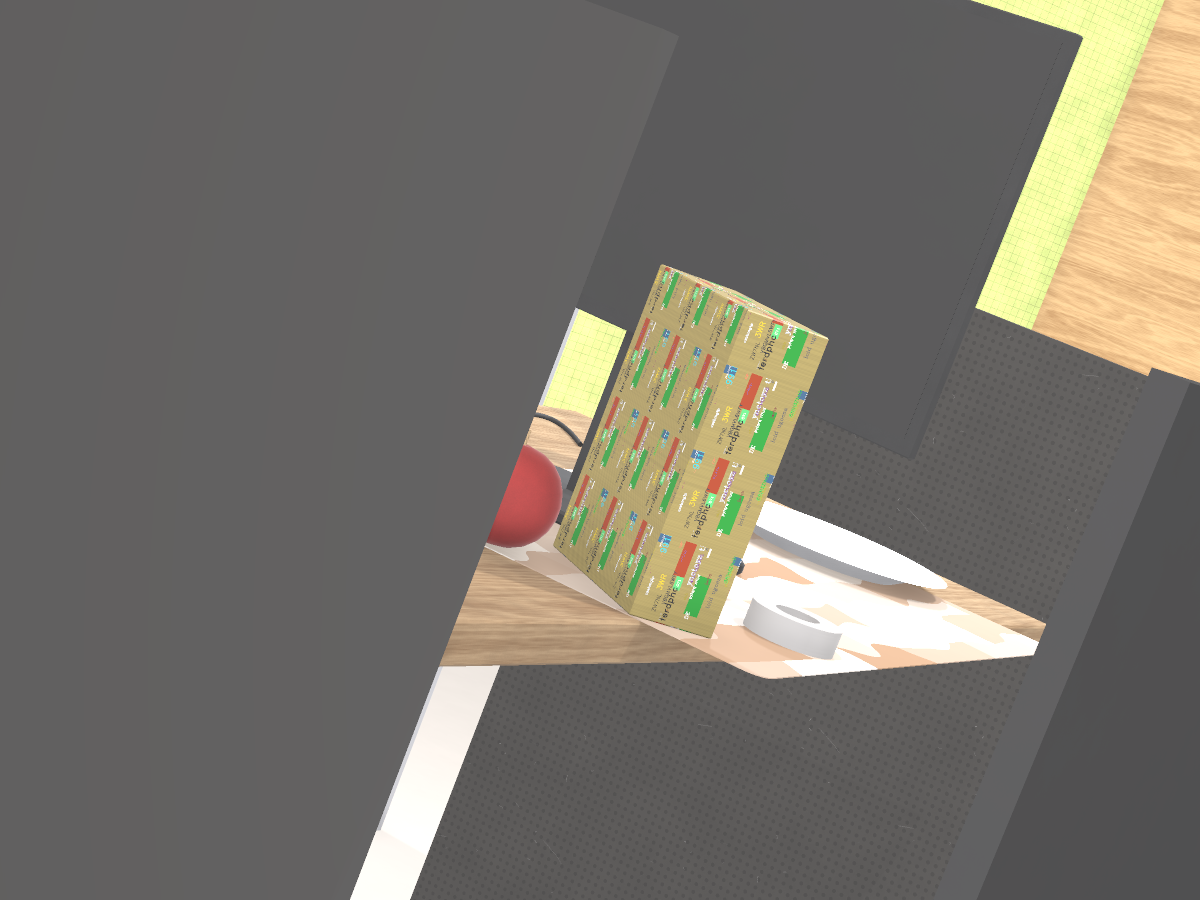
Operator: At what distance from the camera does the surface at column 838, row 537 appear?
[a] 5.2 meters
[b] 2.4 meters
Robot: [b] 2.4 meters
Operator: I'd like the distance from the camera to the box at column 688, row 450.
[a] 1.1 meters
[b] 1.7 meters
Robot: [b] 1.7 meters
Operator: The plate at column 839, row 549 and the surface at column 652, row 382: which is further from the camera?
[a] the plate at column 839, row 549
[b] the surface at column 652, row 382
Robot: [a] the plate at column 839, row 549
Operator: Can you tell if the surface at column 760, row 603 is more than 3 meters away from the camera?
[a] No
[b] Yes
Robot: [a] No
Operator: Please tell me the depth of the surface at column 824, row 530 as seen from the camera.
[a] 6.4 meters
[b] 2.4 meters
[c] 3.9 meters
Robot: [b] 2.4 meters
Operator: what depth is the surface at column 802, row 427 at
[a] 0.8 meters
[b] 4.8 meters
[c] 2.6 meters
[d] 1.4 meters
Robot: [c] 2.6 meters
